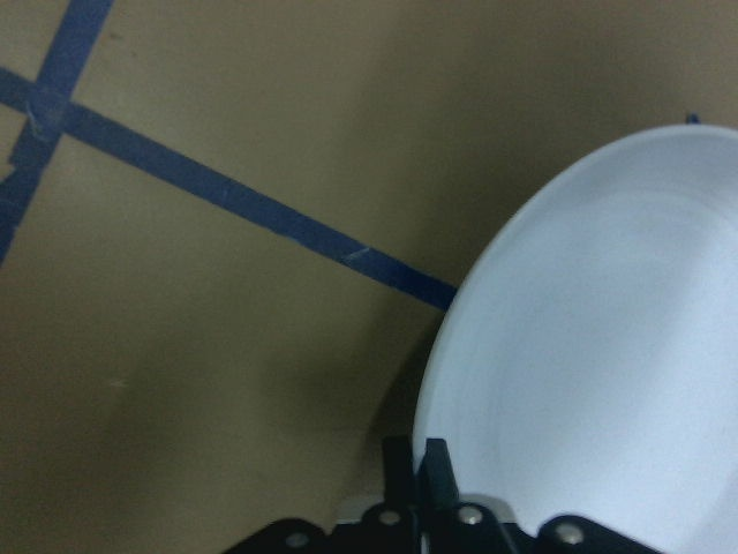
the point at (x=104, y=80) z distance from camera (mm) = 163
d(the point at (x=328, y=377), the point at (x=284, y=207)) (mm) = 67
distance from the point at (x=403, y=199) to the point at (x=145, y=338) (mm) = 102
